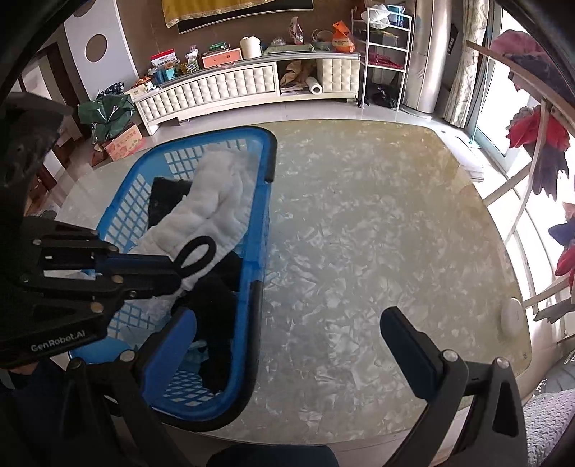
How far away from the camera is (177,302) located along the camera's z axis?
0.560ft

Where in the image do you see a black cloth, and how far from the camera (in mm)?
(165, 200), 226 mm

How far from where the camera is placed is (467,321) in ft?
0.647

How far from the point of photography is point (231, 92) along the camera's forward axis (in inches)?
47.42

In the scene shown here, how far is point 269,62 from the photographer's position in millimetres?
1042

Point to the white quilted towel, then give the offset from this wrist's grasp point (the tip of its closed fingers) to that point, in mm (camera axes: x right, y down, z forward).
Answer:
(216, 204), offset (-66, -72, 56)

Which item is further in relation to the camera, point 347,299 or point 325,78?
point 325,78

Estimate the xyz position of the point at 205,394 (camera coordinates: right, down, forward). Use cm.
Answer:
(-5.7, 10.3, 11.7)

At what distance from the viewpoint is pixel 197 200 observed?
181mm

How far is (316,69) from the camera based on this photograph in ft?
4.130

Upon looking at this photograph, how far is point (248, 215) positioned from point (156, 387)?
17.2 centimetres

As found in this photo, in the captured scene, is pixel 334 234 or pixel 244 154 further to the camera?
pixel 334 234

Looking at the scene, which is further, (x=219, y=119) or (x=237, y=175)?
(x=219, y=119)

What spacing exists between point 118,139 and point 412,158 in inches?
68.99

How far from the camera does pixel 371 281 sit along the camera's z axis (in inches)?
9.55

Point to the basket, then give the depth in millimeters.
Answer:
(266, 200), 149 millimeters

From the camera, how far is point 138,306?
17.0 cm

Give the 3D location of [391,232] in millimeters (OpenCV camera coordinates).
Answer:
(138, -17, 275)

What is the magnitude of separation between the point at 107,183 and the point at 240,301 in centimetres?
57.6

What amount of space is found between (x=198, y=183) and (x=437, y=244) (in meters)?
0.307

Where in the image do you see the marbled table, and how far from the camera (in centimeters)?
(377, 222), 28.4 centimeters
